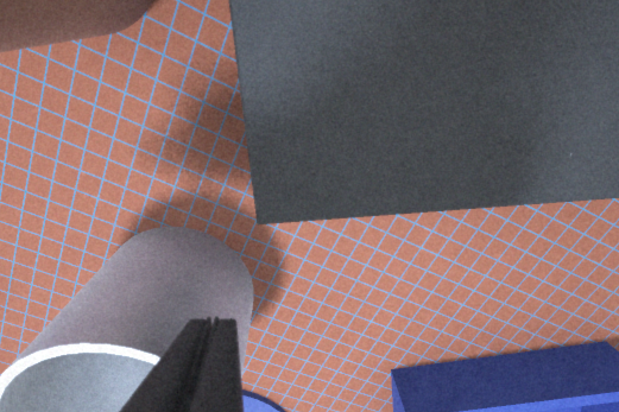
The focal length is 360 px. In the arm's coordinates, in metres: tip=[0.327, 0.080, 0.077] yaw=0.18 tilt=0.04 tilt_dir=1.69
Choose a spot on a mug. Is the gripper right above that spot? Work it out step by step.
Mug: pixel (118, 322)
Where the gripper would land: (245, 222)
Offset right in the image ≈ -0.030 m
Offset up in the image ≈ -0.002 m
Image right, in the arm's axes = (cos(yaw), sin(yaw)) = (cos(0.18), sin(0.18)) = (0.984, 0.179)
Image up, in the arm's axes = (-sin(yaw), cos(yaw)) = (-0.179, 0.984)
Move = offset right * image right + offset up * image up = -0.030 * (0.984, 0.179) + (-0.002) * (-0.179, 0.984) = (-0.029, -0.007) m
New position = tip + move = (0.327, 0.080) + (-0.029, -0.007) = (0.298, 0.073) m
Distance to move = sqrt((-0.029)^2 + (-0.007)^2) = 0.030 m
Lined up (within 0.02 m)? 0.030 >= 0.02, so no
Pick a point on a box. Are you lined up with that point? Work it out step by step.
Box: pixel (429, 50)
Where the gripper would land: (245, 222)
Offset right in the image ≈ 0.063 m
Offset up in the image ≈ 0.072 m
Image right, in the arm's axes = (cos(yaw), sin(yaw)) = (cos(0.18), sin(0.18)) = (0.984, 0.179)
Image up, in the arm's axes = (-sin(yaw), cos(yaw)) = (-0.179, 0.984)
Move = offset right * image right + offset up * image up = 0.063 * (0.984, 0.179) + 0.072 * (-0.179, 0.984) = (0.049, 0.082) m
New position = tip + move = (0.327, 0.080) + (0.049, 0.082) = (0.376, 0.162) m
Distance to move = sqrt(0.049^2 + 0.082^2) = 0.096 m
Lined up (within 0.02 m)? 0.096 >= 0.02, so no
